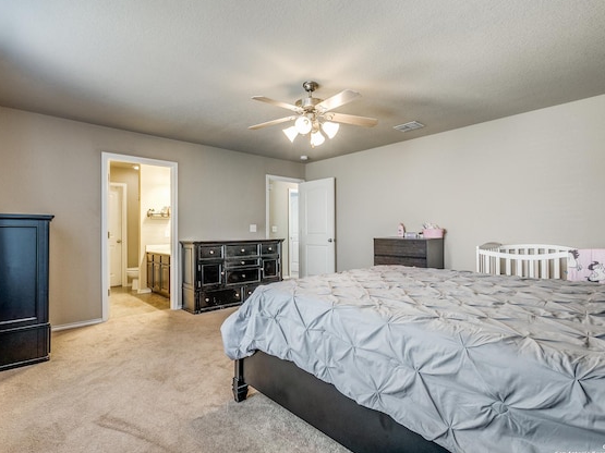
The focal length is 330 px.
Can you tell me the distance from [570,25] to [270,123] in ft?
7.20

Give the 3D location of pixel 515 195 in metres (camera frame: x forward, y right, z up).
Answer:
(3.75, 2.43, 0.36)

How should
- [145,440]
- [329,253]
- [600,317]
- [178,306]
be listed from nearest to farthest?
[600,317] → [145,440] → [178,306] → [329,253]

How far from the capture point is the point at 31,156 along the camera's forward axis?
140 inches

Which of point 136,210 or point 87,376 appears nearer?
point 87,376

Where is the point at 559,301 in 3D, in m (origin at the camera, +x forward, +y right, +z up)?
(1.78, 1.39, -0.40)

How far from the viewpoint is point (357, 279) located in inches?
95.5

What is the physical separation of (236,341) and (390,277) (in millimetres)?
1256

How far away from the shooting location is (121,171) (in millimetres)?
6257

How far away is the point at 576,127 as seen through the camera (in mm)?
3326

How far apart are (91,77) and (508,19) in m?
3.15

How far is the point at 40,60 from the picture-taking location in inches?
96.3

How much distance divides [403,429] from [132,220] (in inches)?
253

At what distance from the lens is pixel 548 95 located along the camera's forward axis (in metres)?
3.15

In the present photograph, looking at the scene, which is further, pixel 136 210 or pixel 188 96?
pixel 136 210

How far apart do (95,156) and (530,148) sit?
5099 millimetres

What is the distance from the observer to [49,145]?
3.68 metres

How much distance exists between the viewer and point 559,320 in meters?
1.40

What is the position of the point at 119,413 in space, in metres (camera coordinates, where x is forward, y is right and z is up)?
(2.05, -1.16, -1.18)

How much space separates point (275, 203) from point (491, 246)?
4.38m

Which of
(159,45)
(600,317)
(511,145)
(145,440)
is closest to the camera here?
(600,317)

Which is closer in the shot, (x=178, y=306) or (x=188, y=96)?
(x=188, y=96)

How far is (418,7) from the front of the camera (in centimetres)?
190
